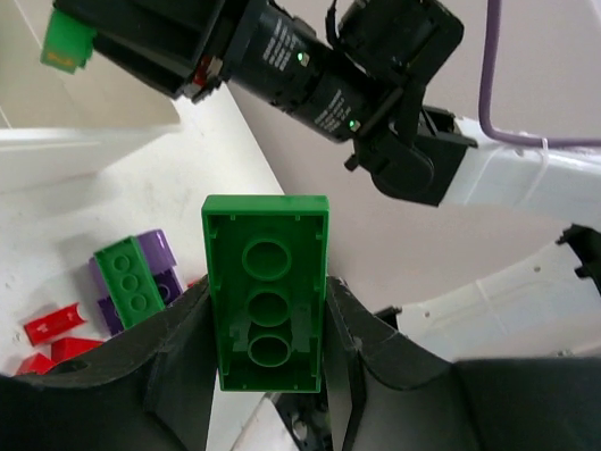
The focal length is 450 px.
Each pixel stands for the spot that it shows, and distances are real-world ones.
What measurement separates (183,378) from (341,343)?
0.107ft

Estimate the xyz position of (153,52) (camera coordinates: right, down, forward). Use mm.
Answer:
(-83, -98, 252)

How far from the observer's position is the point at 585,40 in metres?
0.673

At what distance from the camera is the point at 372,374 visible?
68 millimetres

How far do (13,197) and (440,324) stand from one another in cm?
40.6

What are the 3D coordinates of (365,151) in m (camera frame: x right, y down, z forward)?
(0.046, -0.053, 0.320)

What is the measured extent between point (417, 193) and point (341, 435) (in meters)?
0.271

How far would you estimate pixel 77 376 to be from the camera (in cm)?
6.5

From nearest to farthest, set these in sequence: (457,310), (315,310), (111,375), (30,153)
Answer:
(111,375), (315,310), (30,153), (457,310)

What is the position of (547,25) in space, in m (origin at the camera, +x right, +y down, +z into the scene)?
(0.375, -0.304, 0.679)

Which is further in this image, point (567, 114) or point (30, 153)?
point (567, 114)

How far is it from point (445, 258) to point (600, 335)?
274 mm

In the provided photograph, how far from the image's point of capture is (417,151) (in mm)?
319

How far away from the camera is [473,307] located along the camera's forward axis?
0.455m

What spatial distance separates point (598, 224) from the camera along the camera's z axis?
1.208 feet

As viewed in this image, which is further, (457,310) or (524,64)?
(524,64)

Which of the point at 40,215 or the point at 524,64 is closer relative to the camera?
the point at 40,215

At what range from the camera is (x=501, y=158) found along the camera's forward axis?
0.335 metres

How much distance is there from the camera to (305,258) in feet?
0.405

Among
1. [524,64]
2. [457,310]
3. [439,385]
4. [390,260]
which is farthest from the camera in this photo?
[390,260]

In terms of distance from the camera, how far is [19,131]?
230 mm

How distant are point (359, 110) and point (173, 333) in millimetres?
258

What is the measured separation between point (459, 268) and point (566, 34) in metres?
0.398
